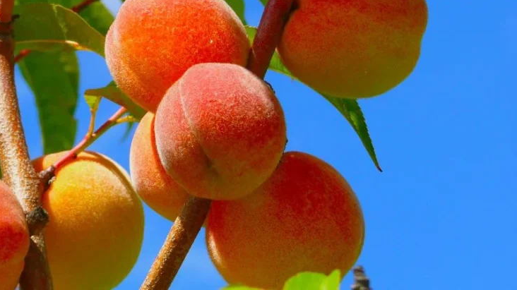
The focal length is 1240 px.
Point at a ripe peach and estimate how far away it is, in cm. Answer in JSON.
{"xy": [287, 226], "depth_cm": 47.4}
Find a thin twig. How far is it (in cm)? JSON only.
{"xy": [1, 86], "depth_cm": 54.9}
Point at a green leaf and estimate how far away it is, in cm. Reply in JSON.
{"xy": [30, 36], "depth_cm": 60.3}
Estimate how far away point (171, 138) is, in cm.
45.3
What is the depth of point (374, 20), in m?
0.472
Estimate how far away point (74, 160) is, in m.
0.580
